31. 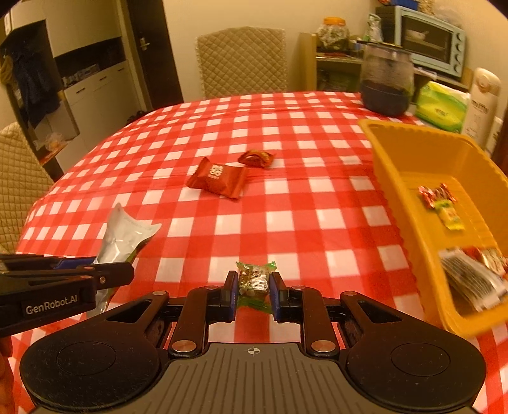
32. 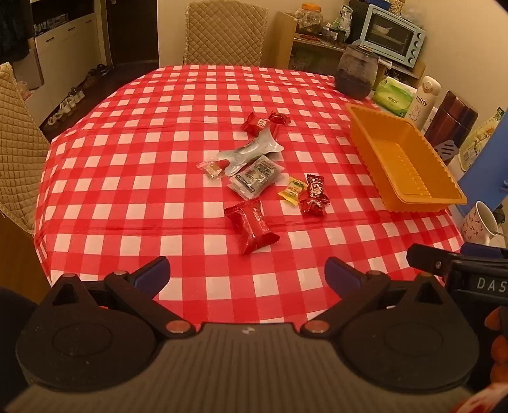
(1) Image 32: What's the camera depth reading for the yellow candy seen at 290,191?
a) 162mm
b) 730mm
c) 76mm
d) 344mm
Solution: d
